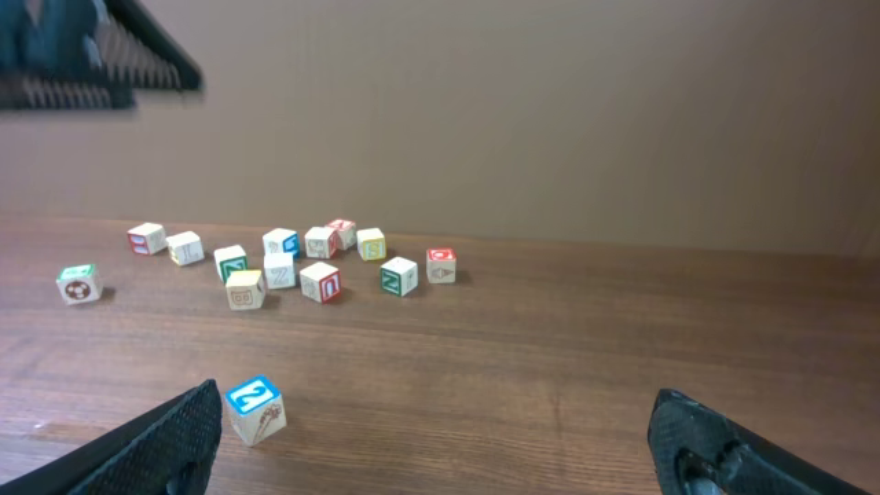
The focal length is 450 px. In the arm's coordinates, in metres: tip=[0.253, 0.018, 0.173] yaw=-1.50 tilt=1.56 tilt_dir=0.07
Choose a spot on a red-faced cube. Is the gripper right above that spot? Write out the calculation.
Red-faced cube: at (442, 255)
Where the gripper would land: below the image
Error right in the image ≈ 0.009 m
Error up in the image ≈ 0.389 m
Image right, in the arm's axes = (cos(yaw), sin(yaw)) = (cos(-1.50), sin(-1.50)) = (0.071, -0.997)
Image up, in the arm's axes = (-sin(yaw), cos(yaw)) = (0.997, 0.071)
Move = error right * image right + error up * image up = 0.009 * (0.071, -0.997) + 0.389 * (0.997, 0.071) = (0.388, 0.019) m
Target = tip + move = (0.253, 0.018) + (0.388, 0.019) = (0.641, 0.037) m
Length of the move = sqrt(0.388^2 + 0.019^2) = 0.388 m
Lined up (within 0.02 m)? 0.388 >= 0.02, so no
